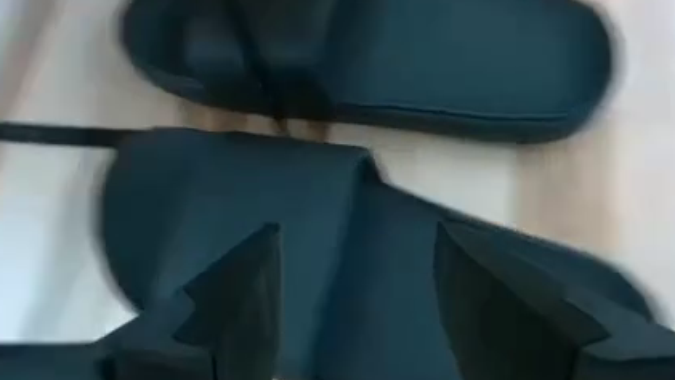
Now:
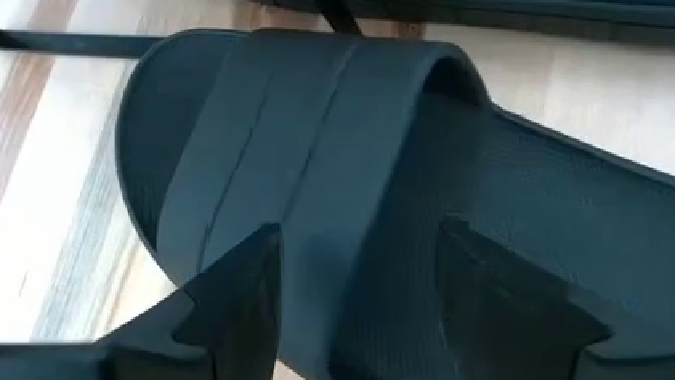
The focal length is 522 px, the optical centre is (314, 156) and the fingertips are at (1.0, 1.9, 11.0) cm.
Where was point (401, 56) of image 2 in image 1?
[336, 156]
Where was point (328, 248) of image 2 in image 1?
[300, 288]
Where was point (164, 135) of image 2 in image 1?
[143, 215]
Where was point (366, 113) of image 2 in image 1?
[315, 195]
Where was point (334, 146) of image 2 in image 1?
[295, 218]
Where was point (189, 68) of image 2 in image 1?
[160, 160]
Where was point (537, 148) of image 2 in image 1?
[421, 210]
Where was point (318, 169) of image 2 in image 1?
[289, 230]
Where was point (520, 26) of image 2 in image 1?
[394, 125]
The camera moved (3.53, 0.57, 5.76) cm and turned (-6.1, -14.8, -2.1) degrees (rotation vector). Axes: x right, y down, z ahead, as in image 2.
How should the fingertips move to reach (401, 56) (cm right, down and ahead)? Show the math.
Same point in image 1: (336, 156)
Lens distortion: small
Corrected for the turn = (336, 156) rotated by (6.1, 14.8, 2.1) degrees = (477, 102)
Shift in x = 477 - 401 = 76 px
Pixels from centre = 477 - 314 = 163 px
Depth = (focal length * move right - pixels from centre * move ahead) / shift = (522 * 3.53 - 163 * 5.76) / 76 = (1842.66 - 938.88) / 76 = 903.78 / 76 = 11.9 cm
Right of the camera = (x - centre x) * depth / focal length = (401 - 314) * 11.9 / 522 = 2.0 cm
Down from the camera = (y - centre y) * depth / focal length = (56 - 156) * 11.9 / 522 = -2.3 cm
From the fingertips = (right, down, depth) - fingertips = (2.0, -2.3, 11.9) - (1.0, 1.9, 11.0) = (1.0, -4.2, 0.9) cm
Between the fingers? no
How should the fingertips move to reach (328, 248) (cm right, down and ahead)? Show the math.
Same point in image 1: (300, 288)
Lens distortion: small
Corrected for the turn = (300, 288) rotated by (6.1, 14.8, 2.1) degrees = (432, 234)
Shift in x = 432 - 328 = 104 px
Pixels from centre = 432 - 314 = 118 px
Depth = (focal length * move right - pixels from centre * move ahead) / shift = (522 * 3.53 - 118 * 5.76) / 104 = (1842.66 - 679.68) / 104 = 1162.98 / 104 = 11.2 cm
Right of the camera = (x - centre x) * depth / focal length = (328 - 314) * 11.2 / 522 = 0.3 cm
Down from the camera = (y - centre y) * depth / focal length = (248 - 156) * 11.2 / 522 = 2.0 cm
From the fingertips = (right, down, depth) - fingertips = (0.3, 2.0, 11.2) - (1.0, 1.9, 11.0) = (-0.7, 0.1, 0.2) cm
Between the fingers? yes
